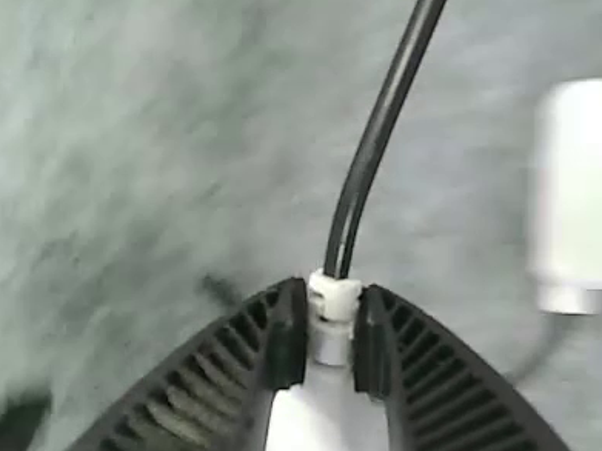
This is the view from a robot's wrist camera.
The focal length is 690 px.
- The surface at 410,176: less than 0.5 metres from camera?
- Yes
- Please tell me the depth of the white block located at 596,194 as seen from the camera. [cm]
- The white block located at 596,194 is at a depth of 16.0 centimetres.
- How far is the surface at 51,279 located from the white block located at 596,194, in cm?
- As the crow flies, the surface at 51,279 to the white block located at 596,194 is 17.0 centimetres.
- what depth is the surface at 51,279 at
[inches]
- The estimated depth of the surface at 51,279 from the camera is 9.3 inches.
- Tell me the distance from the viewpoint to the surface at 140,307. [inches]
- Relative to the camera, the surface at 140,307 sits at a depth of 8.9 inches.
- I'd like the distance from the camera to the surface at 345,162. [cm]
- The depth of the surface at 345,162 is 20.4 centimetres.
